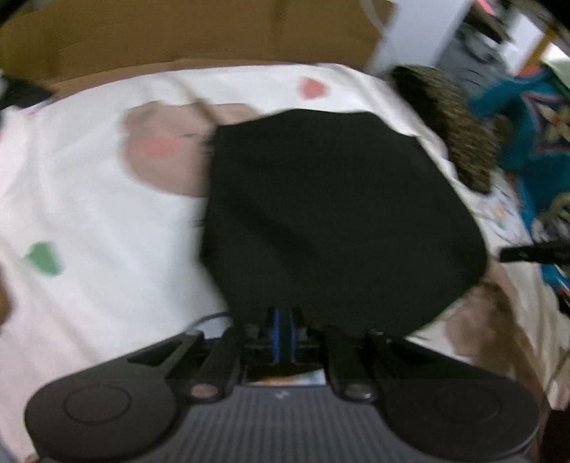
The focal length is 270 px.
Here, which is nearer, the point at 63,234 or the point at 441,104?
the point at 63,234

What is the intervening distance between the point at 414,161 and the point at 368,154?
0.077 meters

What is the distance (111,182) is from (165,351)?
0.839ft

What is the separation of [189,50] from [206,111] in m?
0.289

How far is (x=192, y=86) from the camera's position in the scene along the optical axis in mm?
352

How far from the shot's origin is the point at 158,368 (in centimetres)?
6.6

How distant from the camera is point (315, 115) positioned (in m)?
0.298

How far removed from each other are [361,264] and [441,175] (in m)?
0.214

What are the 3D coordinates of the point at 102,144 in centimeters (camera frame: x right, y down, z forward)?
(-24.9, -14.6, 27.3)

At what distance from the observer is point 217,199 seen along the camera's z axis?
0.788ft

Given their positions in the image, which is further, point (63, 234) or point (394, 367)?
point (63, 234)

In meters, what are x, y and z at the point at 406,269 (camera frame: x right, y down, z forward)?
(0.122, 0.019, 0.241)

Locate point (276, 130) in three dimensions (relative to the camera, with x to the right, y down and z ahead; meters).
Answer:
(-0.009, -0.141, 0.282)

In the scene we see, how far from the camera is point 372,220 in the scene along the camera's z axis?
0.839 ft

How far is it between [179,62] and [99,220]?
43.6 cm

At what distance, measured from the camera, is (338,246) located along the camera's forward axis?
236 millimetres

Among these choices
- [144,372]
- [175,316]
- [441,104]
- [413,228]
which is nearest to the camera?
[144,372]

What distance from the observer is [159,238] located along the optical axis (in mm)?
227

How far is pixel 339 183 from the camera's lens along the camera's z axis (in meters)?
0.267

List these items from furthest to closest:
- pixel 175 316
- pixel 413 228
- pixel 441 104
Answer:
pixel 441 104 → pixel 413 228 → pixel 175 316

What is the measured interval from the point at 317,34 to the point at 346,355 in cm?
59.5

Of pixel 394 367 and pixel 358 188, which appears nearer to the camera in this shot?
pixel 394 367

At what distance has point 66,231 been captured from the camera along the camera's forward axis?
0.688ft
